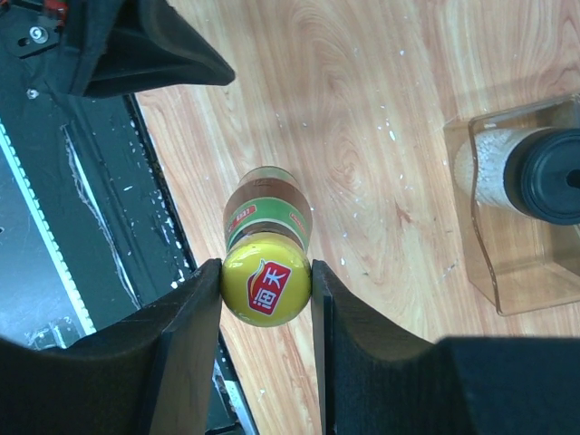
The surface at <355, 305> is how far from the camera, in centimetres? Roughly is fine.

10 cm

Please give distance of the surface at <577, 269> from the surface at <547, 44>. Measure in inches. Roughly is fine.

8 in

